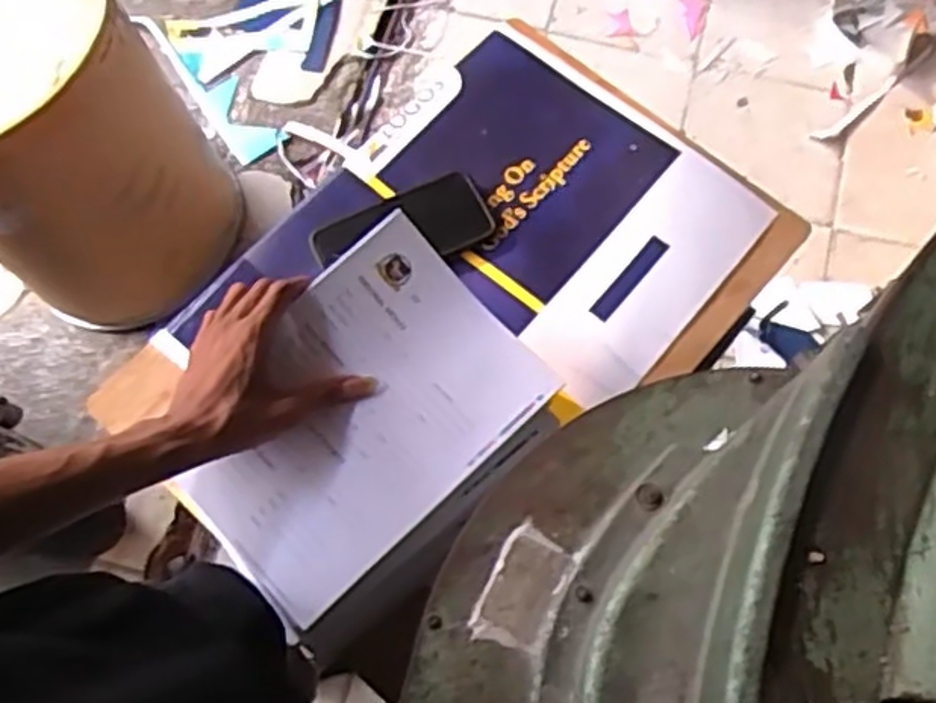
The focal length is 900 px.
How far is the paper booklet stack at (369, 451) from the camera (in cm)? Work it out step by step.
Edges: (221, 544), (479, 300)
Physical size: about 25.2 cm
Size in the image = sqrt((479 - 221)^2 + (544 - 300)^2) = 355 px
Depth = focal length * physical size / size in the image = 900 * 25.2 / 355 = 63.9 cm
